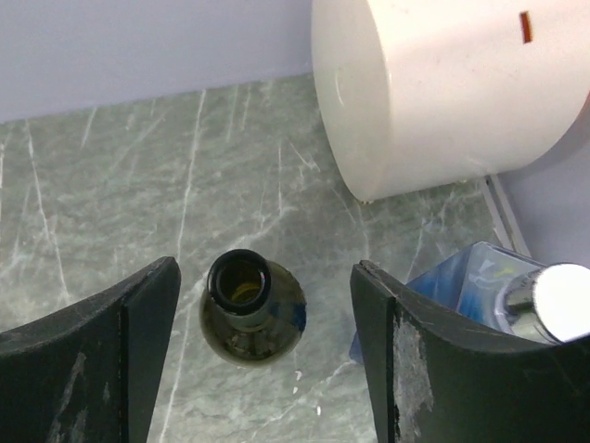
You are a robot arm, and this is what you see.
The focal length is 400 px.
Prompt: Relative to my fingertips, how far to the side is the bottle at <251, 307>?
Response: 0.006 metres to the left

